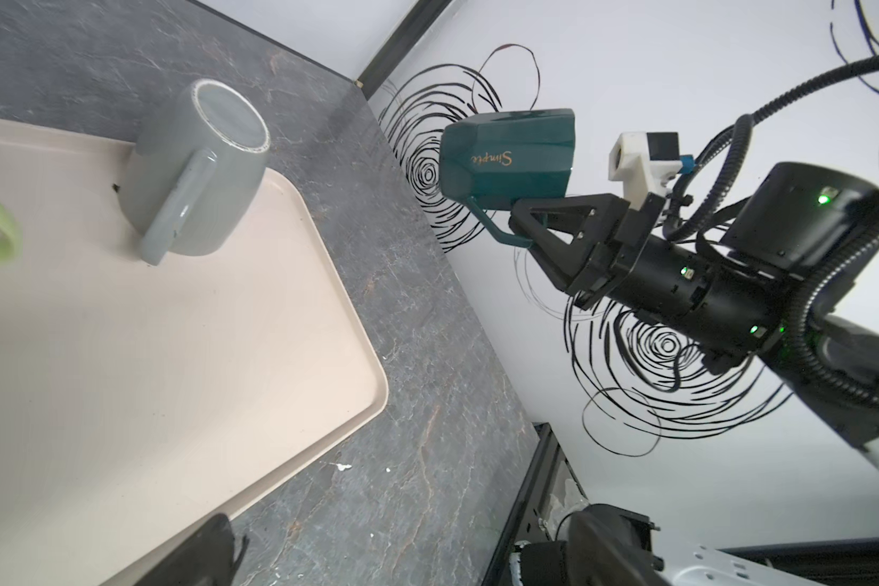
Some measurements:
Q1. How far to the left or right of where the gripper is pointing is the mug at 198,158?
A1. My estimate is 5.0 in to the left.

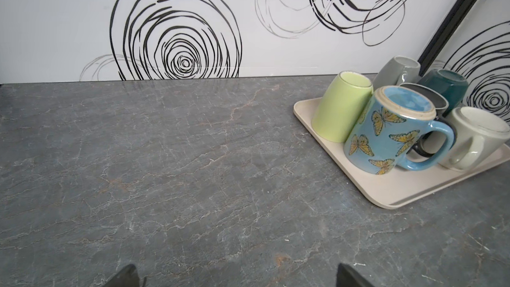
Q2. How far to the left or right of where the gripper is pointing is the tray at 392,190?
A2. My estimate is 10.0 in to the right.

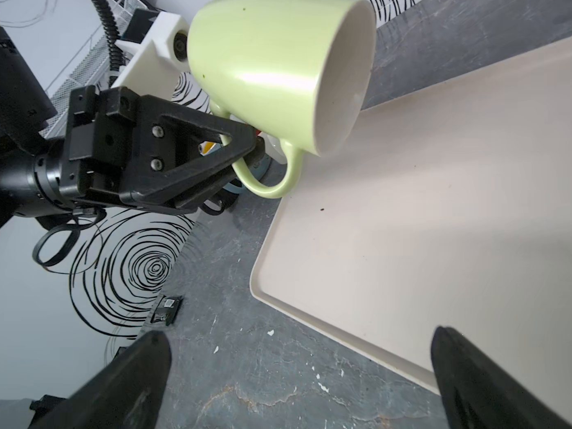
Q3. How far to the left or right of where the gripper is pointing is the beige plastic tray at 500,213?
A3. My estimate is 5.9 in to the right.

